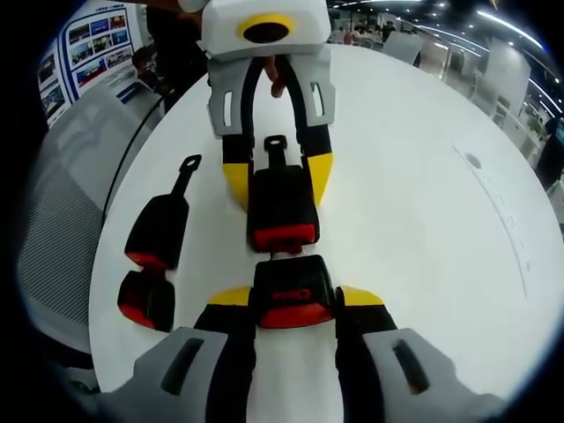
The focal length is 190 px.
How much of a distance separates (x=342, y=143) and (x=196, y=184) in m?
0.186

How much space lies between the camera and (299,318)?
0.093 metres

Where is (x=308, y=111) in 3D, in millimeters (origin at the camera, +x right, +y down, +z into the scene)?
(16, -73, 127)

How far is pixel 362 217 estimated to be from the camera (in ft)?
0.518

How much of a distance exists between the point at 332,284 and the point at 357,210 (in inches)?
2.82

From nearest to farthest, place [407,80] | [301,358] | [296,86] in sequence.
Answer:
[301,358] → [296,86] → [407,80]

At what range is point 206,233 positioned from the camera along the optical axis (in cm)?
15.7

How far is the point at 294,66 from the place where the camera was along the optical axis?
0.108 m

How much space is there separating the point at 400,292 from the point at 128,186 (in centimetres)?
36.5

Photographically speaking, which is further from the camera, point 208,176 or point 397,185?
point 208,176

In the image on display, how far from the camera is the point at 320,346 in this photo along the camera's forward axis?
0.100 meters

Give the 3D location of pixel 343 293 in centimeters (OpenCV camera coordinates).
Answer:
(3.2, 5.0, 9.6)

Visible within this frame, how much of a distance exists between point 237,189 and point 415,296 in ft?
0.563

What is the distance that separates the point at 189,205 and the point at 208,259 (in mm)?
68

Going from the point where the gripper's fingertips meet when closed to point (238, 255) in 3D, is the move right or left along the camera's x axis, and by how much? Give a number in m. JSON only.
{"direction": "left", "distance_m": 0.044}

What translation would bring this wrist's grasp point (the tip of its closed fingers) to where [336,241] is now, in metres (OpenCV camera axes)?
(0.035, -0.034, 0.021)

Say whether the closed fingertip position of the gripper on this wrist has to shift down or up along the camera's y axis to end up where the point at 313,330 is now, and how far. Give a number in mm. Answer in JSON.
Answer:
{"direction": "down", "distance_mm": 22}

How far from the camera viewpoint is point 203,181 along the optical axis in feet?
0.646

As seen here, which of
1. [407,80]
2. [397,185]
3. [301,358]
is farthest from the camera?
[407,80]

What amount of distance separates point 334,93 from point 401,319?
0.597 feet

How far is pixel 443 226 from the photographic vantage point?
0.143 meters

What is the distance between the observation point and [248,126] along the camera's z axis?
130 mm

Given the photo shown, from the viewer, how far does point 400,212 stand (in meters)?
0.157

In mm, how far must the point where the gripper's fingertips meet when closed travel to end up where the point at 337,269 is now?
38

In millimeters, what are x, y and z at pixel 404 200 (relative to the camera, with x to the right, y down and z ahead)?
(120, -7, 165)

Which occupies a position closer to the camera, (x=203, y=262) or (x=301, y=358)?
(x=301, y=358)
